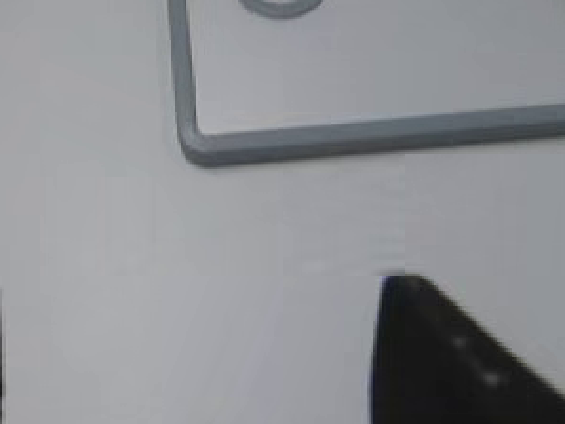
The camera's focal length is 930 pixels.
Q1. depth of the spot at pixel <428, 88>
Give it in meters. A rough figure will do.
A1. Close to 0.37 meters.

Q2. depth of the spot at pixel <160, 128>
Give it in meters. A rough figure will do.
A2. Close to 0.36 meters.

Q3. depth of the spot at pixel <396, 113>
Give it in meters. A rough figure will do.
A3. Close to 0.36 meters.

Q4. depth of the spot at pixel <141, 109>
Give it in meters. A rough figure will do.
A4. Close to 0.37 meters.

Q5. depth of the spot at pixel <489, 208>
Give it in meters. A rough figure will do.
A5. Close to 0.36 meters.

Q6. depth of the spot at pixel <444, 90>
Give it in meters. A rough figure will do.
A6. Close to 0.37 meters.

